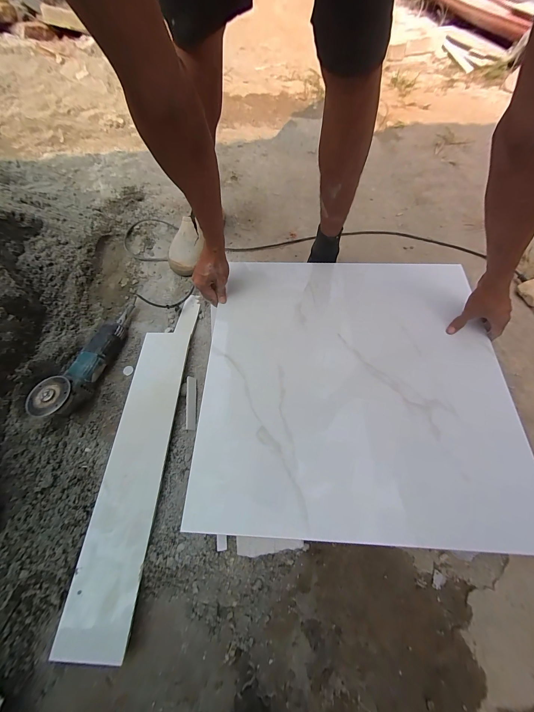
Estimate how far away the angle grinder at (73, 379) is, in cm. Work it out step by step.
Opposite edges: (30, 416), (127, 329)
Real size ≈ 30.9 cm
Size in the image = √((127 − 30)² + (416 − 329)²) = 130 px
Focal length ≈ 270 px
Distance from the camera = focal length × real size ÷ size in the image = 270 × 30.9 ÷ 130 = 64.2 cm
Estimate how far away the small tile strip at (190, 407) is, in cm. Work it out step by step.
Opposite edges: (191, 376), (190, 431)
Real size ≈ 12.5 cm
Size in the image = √((191 − 190)² + (431 − 376)²) = 55 px
Distance from the camera = focal length × real size ÷ size in the image = 270 × 12.5 ÷ 55 = 61.4 cm
